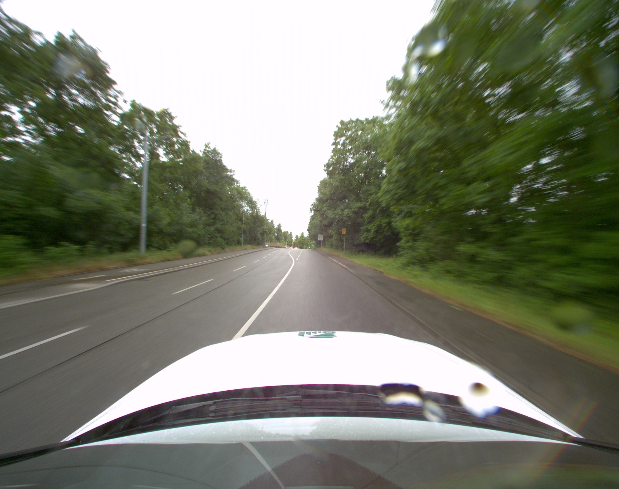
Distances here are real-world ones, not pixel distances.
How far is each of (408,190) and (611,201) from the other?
6.00m

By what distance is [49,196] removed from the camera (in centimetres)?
1103

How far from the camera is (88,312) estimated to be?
5.27 meters

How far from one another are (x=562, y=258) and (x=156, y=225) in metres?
22.3

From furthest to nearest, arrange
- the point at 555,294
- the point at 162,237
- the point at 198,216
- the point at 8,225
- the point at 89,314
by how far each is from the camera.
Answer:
the point at 198,216, the point at 162,237, the point at 8,225, the point at 555,294, the point at 89,314

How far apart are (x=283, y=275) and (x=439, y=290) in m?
6.94

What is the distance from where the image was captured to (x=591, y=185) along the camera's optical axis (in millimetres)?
4810

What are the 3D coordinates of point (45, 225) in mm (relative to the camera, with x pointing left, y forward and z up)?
(12542, 10812, 813)

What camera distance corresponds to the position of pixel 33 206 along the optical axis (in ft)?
33.9

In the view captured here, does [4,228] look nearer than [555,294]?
No

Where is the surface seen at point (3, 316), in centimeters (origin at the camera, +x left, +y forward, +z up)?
(678, 507, -158)

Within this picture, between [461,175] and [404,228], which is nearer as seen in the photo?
[461,175]

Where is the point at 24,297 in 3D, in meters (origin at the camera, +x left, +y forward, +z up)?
(8.27, 6.63, -1.55)

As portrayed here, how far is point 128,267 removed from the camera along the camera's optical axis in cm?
1318

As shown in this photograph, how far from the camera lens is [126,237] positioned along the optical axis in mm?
20041

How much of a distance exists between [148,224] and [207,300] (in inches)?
592

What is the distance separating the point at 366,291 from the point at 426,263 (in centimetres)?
380

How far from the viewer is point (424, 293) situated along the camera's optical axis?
6501 millimetres

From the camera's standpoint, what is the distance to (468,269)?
777 centimetres

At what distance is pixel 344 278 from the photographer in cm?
1003

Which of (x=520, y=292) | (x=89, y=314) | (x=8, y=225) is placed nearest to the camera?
(x=89, y=314)

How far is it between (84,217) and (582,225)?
19177 millimetres
